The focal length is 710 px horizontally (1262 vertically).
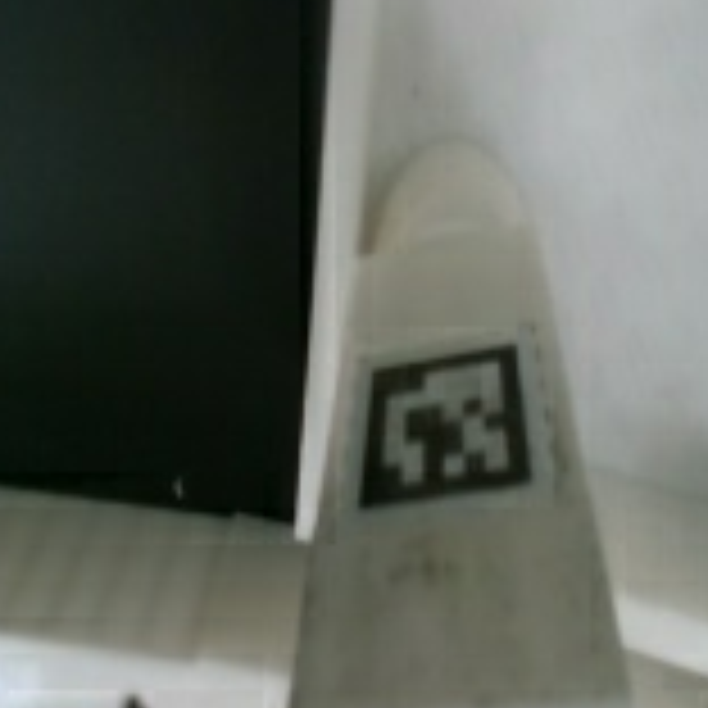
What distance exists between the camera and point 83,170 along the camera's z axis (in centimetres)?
15.3

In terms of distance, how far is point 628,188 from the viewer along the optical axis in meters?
0.139

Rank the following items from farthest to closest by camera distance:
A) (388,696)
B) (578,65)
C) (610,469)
(610,469)
(578,65)
(388,696)

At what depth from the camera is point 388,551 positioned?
77 millimetres

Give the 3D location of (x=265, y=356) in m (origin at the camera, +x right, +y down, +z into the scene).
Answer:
(-0.020, 0.000, 0.159)

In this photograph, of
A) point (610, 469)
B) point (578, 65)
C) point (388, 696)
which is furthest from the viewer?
point (610, 469)

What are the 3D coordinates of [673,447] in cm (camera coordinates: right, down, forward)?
(6.9, 1.1, 15.2)

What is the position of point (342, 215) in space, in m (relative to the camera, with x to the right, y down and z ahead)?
(-0.002, -0.013, 0.120)

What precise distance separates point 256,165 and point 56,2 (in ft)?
0.137

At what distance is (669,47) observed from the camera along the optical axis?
0.132 metres

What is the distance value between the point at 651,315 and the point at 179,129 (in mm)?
99

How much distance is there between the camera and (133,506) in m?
0.173

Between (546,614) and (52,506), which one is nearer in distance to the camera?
(546,614)

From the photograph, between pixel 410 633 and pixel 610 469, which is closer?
pixel 410 633

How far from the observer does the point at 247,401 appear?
0.163 m

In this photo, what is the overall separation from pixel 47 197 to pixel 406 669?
0.118m

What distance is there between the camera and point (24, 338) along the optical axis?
16.4 centimetres

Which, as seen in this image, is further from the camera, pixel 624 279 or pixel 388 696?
pixel 624 279

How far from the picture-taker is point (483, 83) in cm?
13.7

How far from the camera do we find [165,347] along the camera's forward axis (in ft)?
0.529

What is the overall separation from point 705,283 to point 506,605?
0.095m

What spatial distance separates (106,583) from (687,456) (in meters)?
0.127
